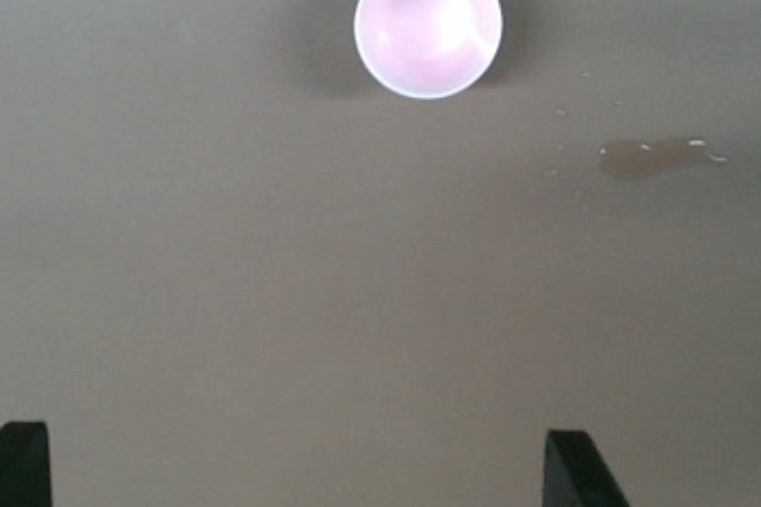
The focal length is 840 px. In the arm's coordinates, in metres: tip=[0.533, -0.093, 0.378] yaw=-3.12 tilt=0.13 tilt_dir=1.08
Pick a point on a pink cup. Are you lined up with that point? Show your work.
Pink cup: at (428, 18)
Going straight down, the gripper lands at: (374, 135)
Error right in the image ~ 0.034 m
Error up in the image ~ 0.074 m
Image right, in the arm's axes = (cos(yaw), sin(yaw)) = (cos(-3.12), sin(-3.12)) = (-1.000, -0.022)
Image up, in the arm's axes = (-sin(yaw), cos(yaw)) = (0.022, -1.000)
Move = error right * image right + error up * image up = 0.034 * (-1.000, -0.022) + 0.074 * (0.022, -1.000) = (-0.032, -0.075) m
Target = tip + move = (0.533, -0.093) + (-0.032, -0.075) = (0.501, -0.168) m
Length of the move = sqrt((-0.032)**2 + (-0.075)**2) = 0.082 m
Lined up (within 0.02 m)? 0.082 >= 0.02, so no
